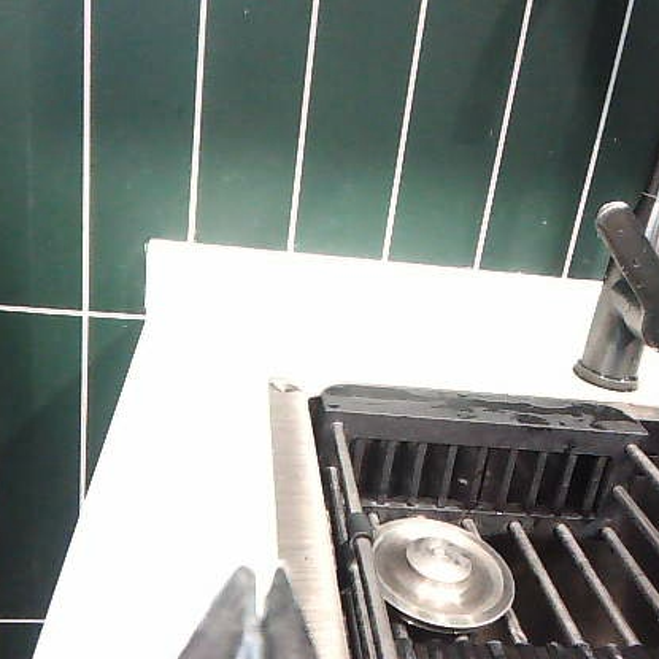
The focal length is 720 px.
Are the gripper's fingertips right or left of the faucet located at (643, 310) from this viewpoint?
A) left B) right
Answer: A)
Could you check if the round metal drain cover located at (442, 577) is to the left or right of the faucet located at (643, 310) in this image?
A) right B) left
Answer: B)
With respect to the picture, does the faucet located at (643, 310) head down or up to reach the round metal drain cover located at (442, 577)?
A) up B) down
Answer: B)
